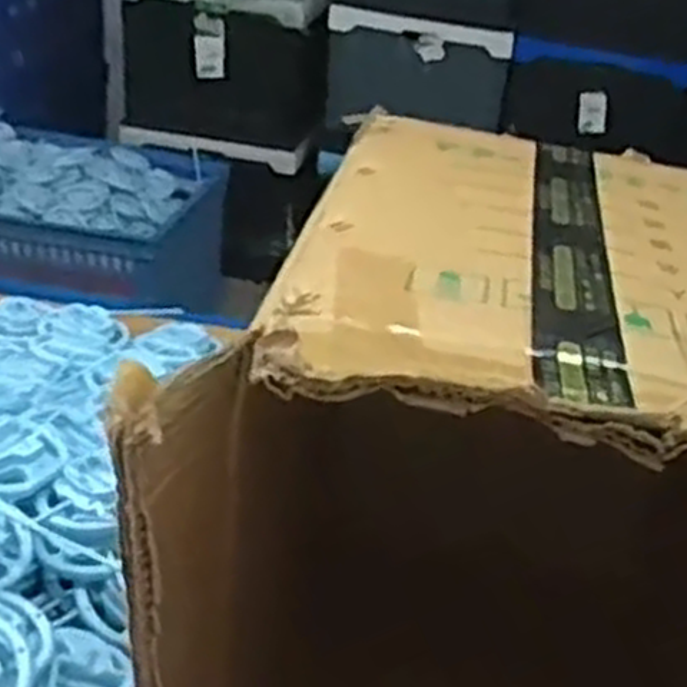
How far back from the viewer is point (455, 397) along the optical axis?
43.0 centimetres

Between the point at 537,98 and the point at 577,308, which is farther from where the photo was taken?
the point at 537,98

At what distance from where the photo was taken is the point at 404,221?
668 mm

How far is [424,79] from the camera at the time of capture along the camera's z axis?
9.058 ft

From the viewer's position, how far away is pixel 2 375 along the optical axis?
1176 millimetres

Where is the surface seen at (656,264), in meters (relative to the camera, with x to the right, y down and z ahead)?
(0.190, -0.049, 0.641)

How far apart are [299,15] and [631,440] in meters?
2.54

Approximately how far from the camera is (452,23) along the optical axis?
265.7 centimetres

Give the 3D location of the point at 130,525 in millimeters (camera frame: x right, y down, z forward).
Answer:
(-92, 80, 482)

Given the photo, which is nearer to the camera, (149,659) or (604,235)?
(149,659)

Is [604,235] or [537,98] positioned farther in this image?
[537,98]

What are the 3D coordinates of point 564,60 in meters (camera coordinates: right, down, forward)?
(0.530, -0.673, 2.567)

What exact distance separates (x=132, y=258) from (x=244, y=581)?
164.4 centimetres

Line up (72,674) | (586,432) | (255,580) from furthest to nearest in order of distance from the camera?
1. (255,580)
2. (72,674)
3. (586,432)

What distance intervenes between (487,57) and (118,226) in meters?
0.97

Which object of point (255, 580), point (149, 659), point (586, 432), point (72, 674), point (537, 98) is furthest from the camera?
point (537, 98)

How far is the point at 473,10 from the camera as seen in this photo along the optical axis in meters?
2.62

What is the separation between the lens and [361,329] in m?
0.51

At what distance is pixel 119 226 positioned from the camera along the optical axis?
101.01 inches

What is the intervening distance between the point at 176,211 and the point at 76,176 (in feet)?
0.87

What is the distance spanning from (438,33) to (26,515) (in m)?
2.06

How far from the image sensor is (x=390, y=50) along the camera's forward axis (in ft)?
9.06

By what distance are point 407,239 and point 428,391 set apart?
217mm
